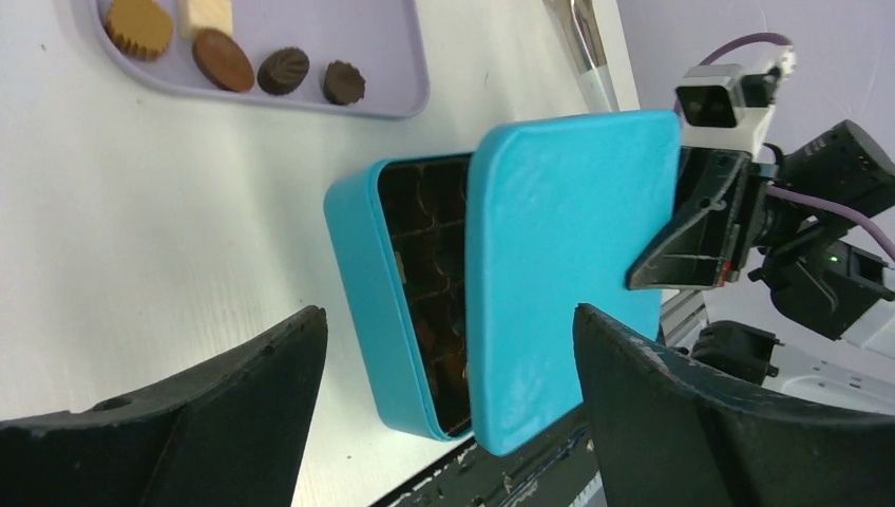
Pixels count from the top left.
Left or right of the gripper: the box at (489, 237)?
Right.
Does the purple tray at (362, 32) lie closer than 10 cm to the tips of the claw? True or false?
false
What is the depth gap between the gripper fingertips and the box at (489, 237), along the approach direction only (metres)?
Still 0.059 m.
